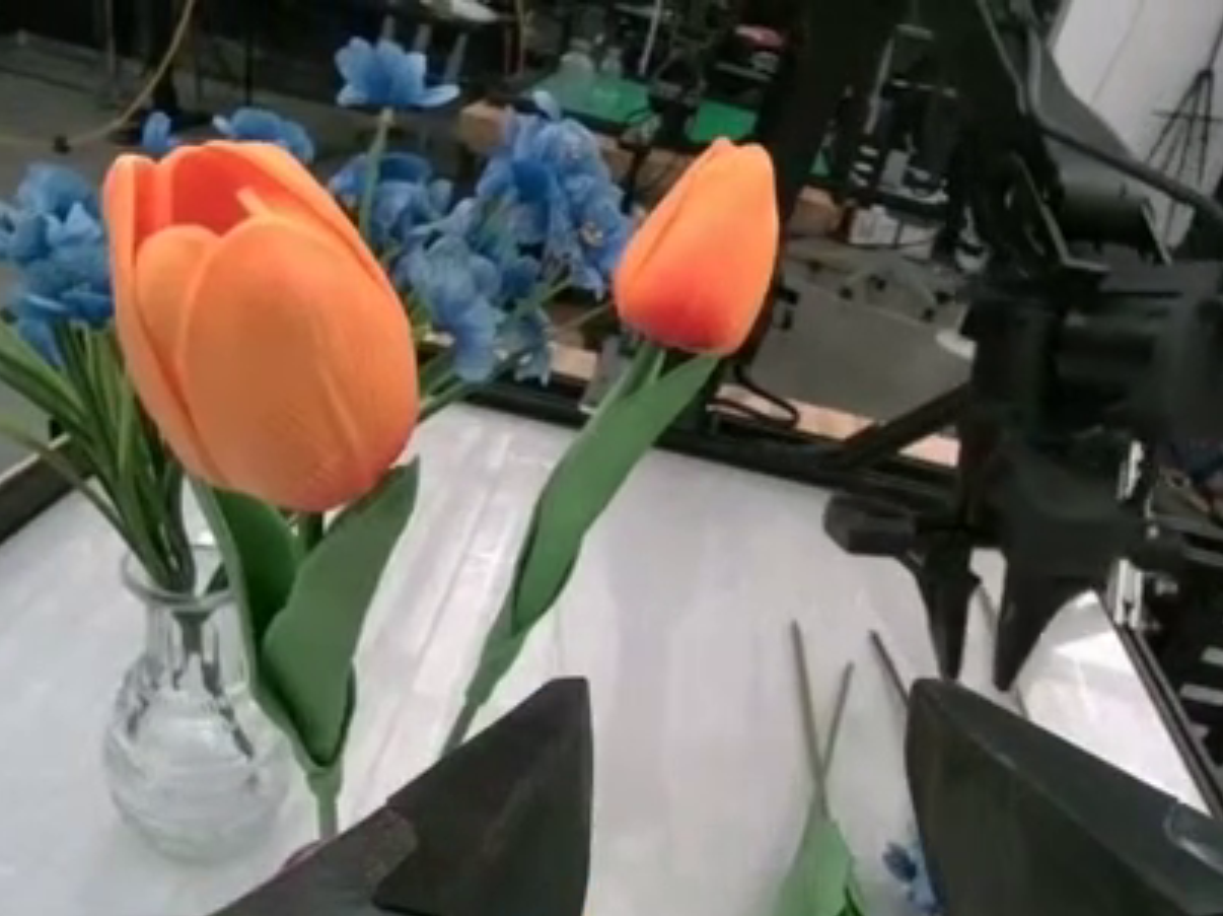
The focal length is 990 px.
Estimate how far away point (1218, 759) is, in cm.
95.8
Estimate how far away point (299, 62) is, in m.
4.283
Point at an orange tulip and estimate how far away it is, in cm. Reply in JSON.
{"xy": [263, 318], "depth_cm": 10.4}
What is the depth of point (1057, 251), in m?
0.444
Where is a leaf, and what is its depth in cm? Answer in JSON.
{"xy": [308, 643], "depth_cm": 16.4}
